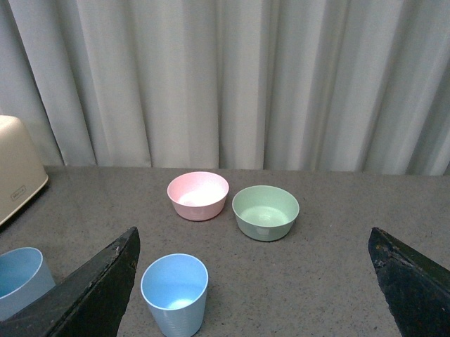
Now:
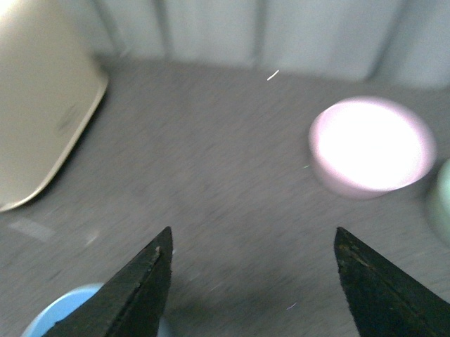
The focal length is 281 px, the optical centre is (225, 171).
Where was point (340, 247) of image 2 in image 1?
on the gripper
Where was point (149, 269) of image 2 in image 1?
on the gripper
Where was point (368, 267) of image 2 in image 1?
on the gripper
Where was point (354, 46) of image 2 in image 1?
[244, 100]
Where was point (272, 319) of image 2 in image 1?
hidden
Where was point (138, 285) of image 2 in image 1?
on the gripper
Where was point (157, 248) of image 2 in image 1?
on the gripper
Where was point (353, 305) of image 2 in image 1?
on the gripper
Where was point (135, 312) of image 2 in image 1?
on the gripper
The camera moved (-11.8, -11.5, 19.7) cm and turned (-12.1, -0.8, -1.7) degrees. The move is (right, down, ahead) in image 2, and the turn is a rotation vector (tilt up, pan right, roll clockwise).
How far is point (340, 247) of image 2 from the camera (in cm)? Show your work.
Same point in image 1: it moves with the camera, so can't triangulate
Depth by eye ≈ 9.6 cm
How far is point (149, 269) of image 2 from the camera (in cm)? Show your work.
Same point in image 1: it moves with the camera, so can't triangulate
Depth by eye ≈ 7.7 cm
